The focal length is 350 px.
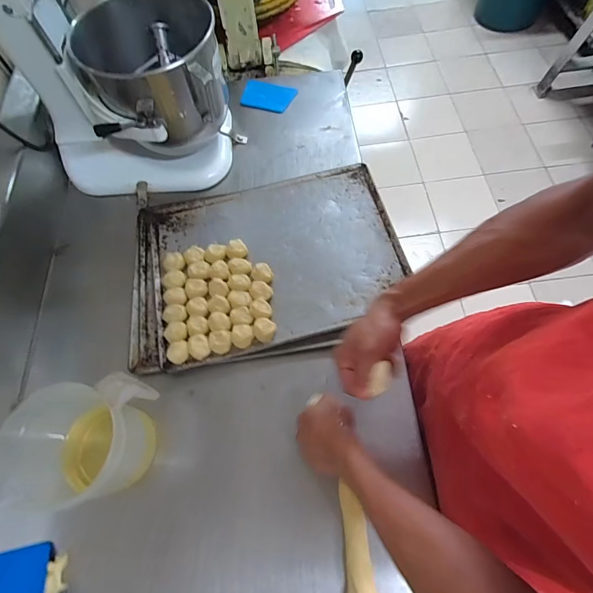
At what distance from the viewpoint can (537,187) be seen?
1.649m

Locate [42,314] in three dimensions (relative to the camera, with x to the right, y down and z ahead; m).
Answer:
(-0.455, 0.031, 0.627)

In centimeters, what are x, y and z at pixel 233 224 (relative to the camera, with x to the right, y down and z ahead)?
(-12.5, -14.3, 69.3)

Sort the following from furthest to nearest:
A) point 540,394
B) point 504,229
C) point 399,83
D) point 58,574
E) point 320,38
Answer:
1. point 399,83
2. point 320,38
3. point 58,574
4. point 504,229
5. point 540,394

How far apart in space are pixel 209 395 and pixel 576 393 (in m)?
0.486

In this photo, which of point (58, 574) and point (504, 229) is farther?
point (58, 574)

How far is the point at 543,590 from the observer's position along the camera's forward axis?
0.335 meters

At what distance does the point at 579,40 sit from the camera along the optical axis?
1.669 metres

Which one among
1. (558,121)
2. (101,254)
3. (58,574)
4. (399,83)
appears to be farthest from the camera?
(399,83)

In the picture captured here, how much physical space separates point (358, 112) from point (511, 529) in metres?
2.073

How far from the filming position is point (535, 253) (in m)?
0.357

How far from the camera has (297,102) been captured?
83.9 centimetres

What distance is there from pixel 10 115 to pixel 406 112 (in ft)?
6.098

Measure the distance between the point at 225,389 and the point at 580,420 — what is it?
1.558 ft

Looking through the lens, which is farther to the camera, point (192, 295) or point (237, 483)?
point (192, 295)

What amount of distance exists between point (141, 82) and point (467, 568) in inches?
28.73

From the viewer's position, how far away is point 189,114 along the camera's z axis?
626 mm

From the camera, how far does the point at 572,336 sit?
27.8cm

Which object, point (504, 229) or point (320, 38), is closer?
point (504, 229)

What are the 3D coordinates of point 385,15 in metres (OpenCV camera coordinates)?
(0.577, -1.830, 2.280)

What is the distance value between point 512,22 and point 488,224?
97.36 inches

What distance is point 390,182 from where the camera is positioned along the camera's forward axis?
1730 mm

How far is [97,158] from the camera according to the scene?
0.721 meters
